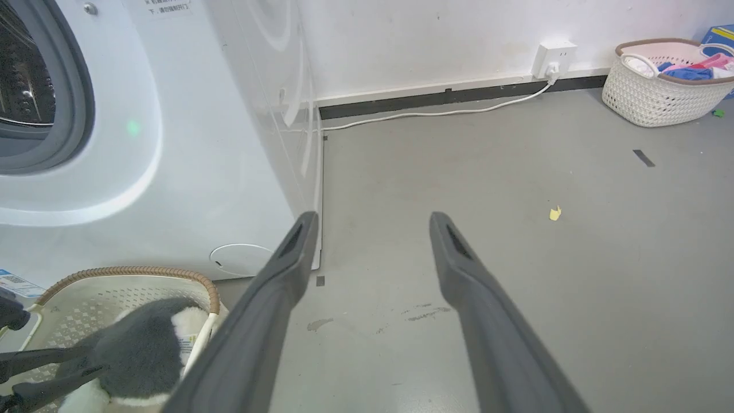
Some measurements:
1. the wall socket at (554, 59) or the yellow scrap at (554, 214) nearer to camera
The yellow scrap.
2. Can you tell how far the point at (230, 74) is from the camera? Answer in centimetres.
24.0 centimetres.
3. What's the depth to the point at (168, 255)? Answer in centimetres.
44.3 centimetres.
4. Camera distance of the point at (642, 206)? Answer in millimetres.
586 millimetres.
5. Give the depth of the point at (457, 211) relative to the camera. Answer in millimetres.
623 millimetres.
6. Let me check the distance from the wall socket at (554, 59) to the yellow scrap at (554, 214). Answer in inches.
19.3 inches.
